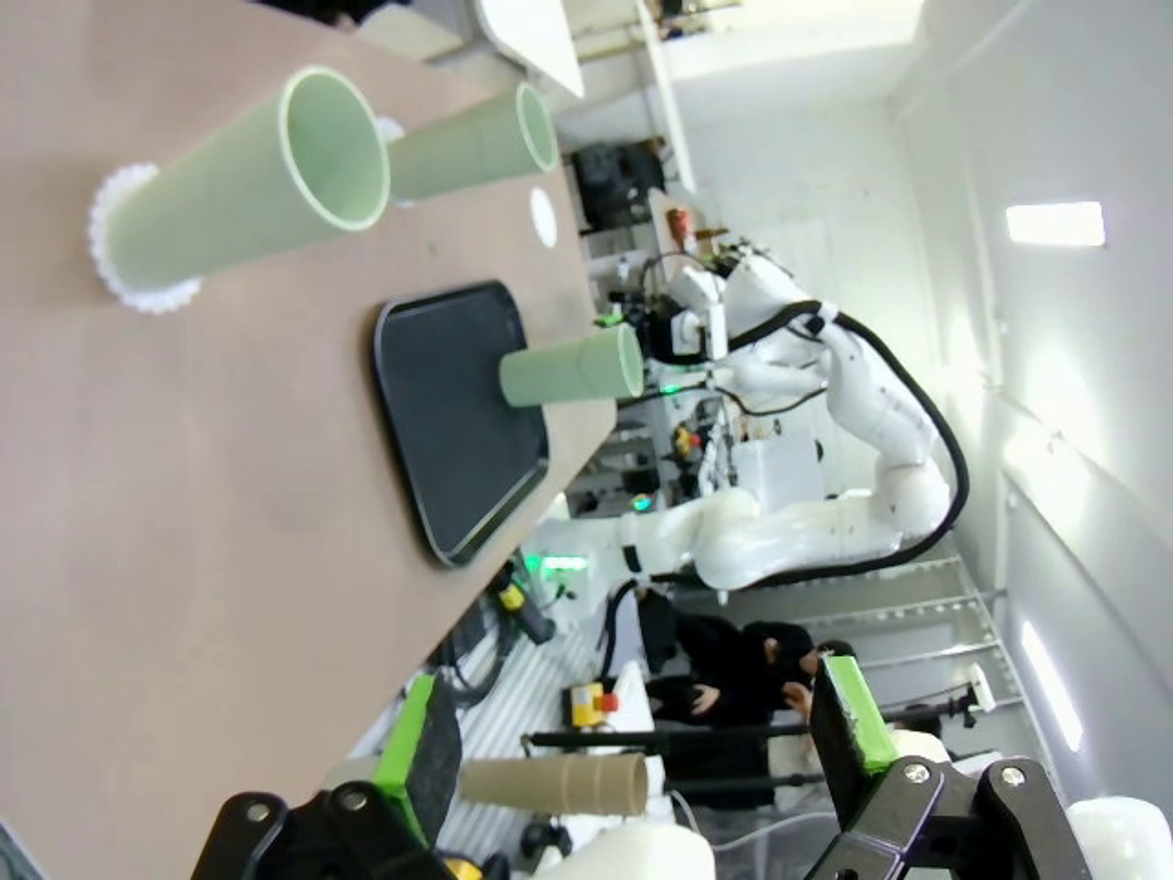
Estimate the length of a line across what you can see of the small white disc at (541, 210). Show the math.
Real size ~ 10.3 cm
Opposite edges: (534, 187), (553, 247)
Apparent size = sqrt((553 - 534)**2 + (247 - 187)**2) = 63 px
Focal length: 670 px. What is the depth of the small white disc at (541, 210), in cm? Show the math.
Depth = focal length * real size / apparent size = 670 * 10.3 / 63 = 109.5 cm
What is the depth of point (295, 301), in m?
0.473
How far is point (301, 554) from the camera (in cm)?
44.7
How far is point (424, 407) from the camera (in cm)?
63.6
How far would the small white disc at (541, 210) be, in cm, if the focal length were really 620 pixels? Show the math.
Depth = focal length * real size / apparent size = 620 * 10.3 / 63 = 101.4 cm
